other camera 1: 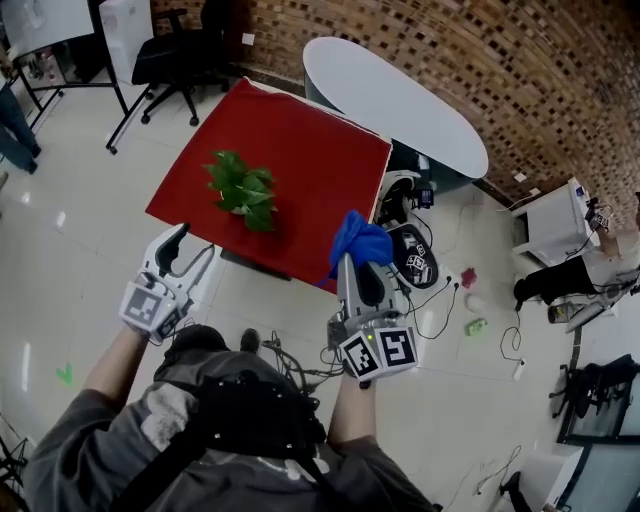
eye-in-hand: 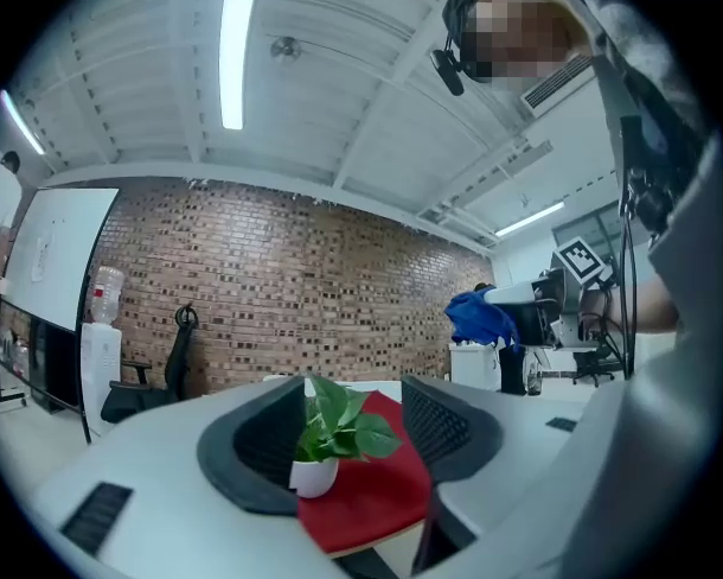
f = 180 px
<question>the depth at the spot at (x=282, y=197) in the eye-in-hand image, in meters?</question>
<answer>1.81 m</answer>
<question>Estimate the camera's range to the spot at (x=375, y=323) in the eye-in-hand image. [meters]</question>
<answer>1.96 m</answer>
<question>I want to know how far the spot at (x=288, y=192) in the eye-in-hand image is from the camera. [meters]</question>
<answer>1.85 m</answer>
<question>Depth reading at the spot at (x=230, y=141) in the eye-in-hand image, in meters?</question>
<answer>1.44 m</answer>
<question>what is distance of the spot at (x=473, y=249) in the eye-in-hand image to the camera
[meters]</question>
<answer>3.40 m</answer>
